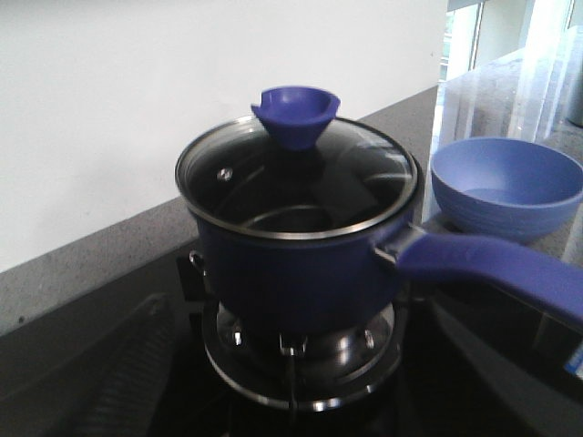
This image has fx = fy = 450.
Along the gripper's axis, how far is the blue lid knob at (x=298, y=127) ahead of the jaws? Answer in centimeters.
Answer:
~17.7 cm
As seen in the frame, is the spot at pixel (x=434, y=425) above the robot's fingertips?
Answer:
no
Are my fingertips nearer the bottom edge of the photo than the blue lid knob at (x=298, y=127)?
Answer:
yes
